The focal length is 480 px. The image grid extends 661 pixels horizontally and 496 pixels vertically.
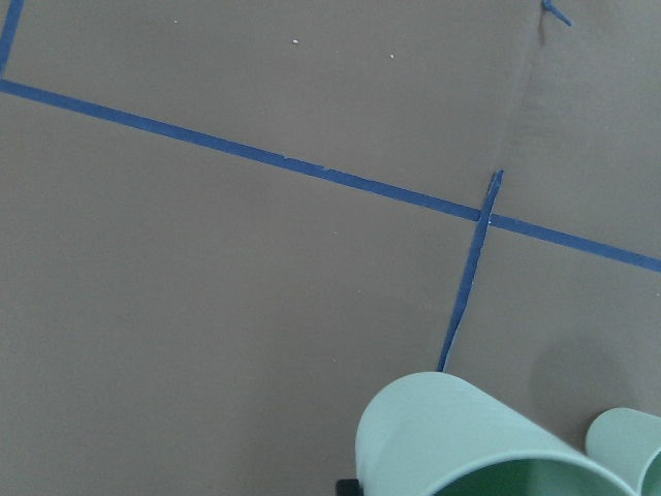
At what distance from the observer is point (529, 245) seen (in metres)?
0.387

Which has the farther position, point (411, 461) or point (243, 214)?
point (243, 214)

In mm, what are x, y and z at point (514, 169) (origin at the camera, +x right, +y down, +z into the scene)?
(148, -65, 386)

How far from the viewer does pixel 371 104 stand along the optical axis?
38.1 cm

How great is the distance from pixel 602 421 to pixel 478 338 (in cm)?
11.6

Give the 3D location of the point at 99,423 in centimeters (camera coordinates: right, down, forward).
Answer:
(-18.3, 13.7, 37.9)

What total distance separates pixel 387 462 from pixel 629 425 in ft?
0.943

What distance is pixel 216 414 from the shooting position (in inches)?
14.96

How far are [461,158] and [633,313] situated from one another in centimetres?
19.0

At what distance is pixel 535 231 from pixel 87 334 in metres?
0.367

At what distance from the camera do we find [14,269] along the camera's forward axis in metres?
0.376

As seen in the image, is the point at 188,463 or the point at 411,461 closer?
the point at 411,461

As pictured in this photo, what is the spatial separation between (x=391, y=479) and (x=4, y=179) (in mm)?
378

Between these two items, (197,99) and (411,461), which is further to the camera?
(197,99)

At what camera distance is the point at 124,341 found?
1.242 feet

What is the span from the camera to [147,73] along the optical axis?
376 mm

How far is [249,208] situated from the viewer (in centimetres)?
37.9

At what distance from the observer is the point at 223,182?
1.243 feet

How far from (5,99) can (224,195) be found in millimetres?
187

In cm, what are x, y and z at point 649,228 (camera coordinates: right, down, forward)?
(26.0, -1.7, 39.0)

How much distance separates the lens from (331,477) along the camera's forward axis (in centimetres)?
38.2
